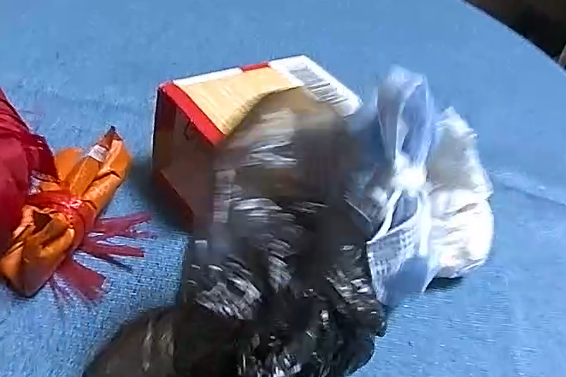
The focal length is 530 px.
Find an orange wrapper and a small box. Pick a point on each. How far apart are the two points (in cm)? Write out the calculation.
Orange wrapper: at (60, 221), depth ≈ 17.7 cm
Small box: at (197, 109), depth ≈ 19.5 cm
Gap in the image plane ≈ 6.4 cm
Depth gap = 19.5 - 17.7 = 1.8 cm
Straight-line distance = √(gap in the image plane² + depth gap²) = √(6.4² + 1.8²) = 6.6 cm
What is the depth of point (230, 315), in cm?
12.7
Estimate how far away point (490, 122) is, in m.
0.329
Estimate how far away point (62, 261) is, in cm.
19.9
